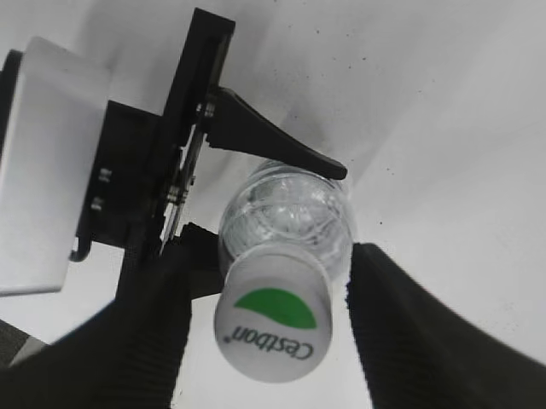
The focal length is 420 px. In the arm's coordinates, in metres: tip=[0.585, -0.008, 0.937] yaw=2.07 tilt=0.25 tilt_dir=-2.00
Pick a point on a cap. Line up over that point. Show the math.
Cap: pixel (270, 316)
Going straight down, the gripper lands at: (270, 276)
Offset right in the image ≈ 0.002 m
Offset up in the image ≈ -0.003 m
Image right, in the arm's axes = (cos(yaw), sin(yaw)) = (cos(2.07), sin(2.07)) = (-0.479, 0.878)
Image up, in the arm's axes = (-sin(yaw), cos(yaw)) = (-0.878, -0.479)
Move = offset right × image right + offset up × image up = 0.002 × (-0.479, 0.878) + (-0.003) × (-0.878, -0.479) = (0.002, 0.003) m
New position = tip + move = (0.585, -0.008) + (0.002, 0.003) = (0.587, -0.005) m
Distance to move = √(0.002² + 0.003²) = 0.004 m
Lined up before moving (within 0.02 m)? 0.004 < 0.02, so yes
